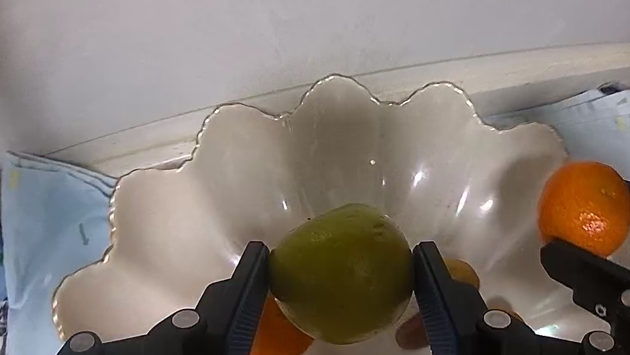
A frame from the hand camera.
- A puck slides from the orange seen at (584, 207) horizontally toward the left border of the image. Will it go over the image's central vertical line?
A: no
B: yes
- B
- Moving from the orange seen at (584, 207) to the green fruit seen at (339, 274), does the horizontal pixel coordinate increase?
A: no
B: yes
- A
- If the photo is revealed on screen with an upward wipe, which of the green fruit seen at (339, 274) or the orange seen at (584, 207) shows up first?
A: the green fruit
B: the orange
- A
